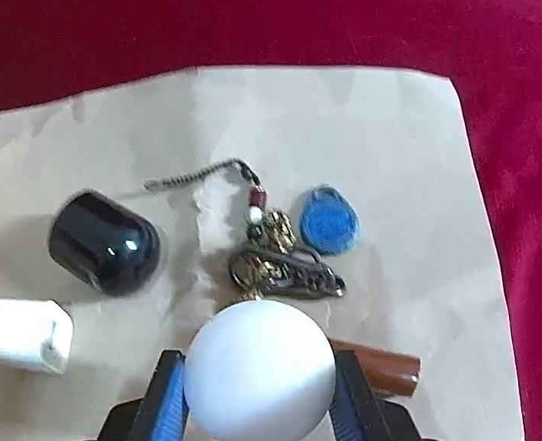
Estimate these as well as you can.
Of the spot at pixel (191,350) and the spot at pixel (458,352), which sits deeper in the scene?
spot at pixel (458,352)
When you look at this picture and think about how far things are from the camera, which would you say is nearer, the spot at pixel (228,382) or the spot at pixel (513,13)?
spot at pixel (228,382)
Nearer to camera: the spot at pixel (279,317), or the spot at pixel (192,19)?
spot at pixel (279,317)
